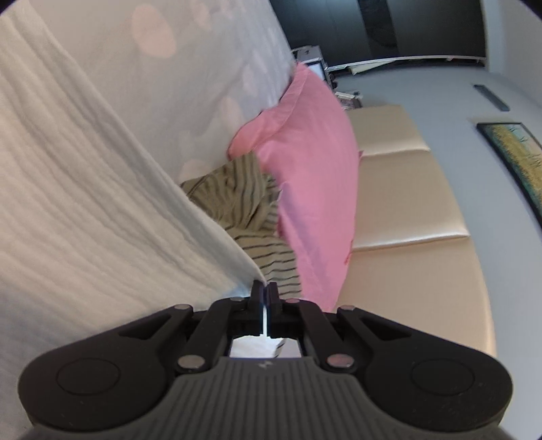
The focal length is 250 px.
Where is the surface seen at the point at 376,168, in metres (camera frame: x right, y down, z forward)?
(0.417, -0.223, 0.880)

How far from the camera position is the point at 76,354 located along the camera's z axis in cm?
4.7

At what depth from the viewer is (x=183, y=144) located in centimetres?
19.7

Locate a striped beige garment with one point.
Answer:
(247, 210)

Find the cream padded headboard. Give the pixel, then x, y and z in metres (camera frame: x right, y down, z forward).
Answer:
(407, 210), at (0.457, -0.055, 0.734)

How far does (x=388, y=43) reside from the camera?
4.404 feet

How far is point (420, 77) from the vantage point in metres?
1.353

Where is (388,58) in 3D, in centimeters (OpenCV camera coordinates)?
(92.1, -128.6, 143.4)

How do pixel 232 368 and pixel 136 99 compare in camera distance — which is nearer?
pixel 232 368

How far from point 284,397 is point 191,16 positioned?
1.123ft

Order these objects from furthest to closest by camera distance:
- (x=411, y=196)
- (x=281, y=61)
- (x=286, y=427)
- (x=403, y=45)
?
1. (x=403, y=45)
2. (x=411, y=196)
3. (x=281, y=61)
4. (x=286, y=427)

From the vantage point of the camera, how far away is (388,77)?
4.824ft

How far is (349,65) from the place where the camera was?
5.057 feet

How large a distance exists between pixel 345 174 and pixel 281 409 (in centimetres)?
51.6

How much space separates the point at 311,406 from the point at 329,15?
1.977m

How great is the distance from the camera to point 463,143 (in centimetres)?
90.9

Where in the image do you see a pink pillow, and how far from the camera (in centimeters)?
(311, 176), 39.0 centimeters

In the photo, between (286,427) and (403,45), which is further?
(403,45)

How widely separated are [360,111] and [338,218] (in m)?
0.967

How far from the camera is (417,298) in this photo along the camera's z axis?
569mm
